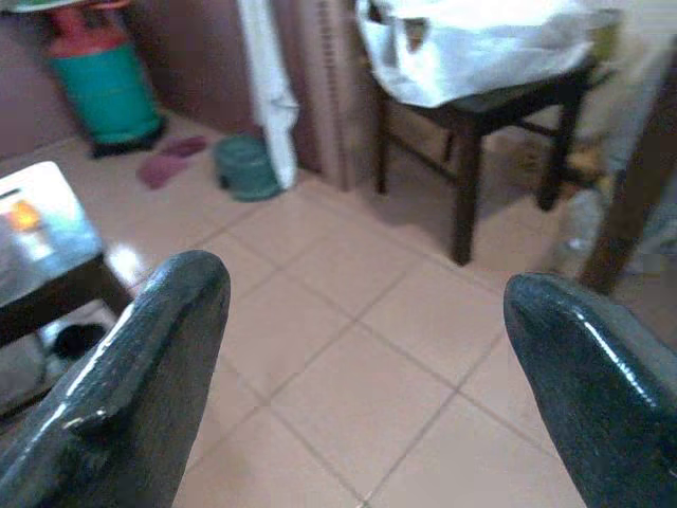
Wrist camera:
[request] Depth to the chair at [475, 116], please.
[reply] 31.9 inches or so.
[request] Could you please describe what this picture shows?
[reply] A slightly blurry view of a tiled floor between two dark gripper fingers, with a bag on a dark wooden seat, a hanging white cloth, a green container and a red and teal cylinder in the background.
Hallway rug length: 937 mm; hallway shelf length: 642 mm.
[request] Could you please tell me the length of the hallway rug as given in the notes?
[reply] 937 mm
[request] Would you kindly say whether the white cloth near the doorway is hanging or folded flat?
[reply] The white cloth is hanging down.
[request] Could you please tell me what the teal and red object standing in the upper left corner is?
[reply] A gas cylinder
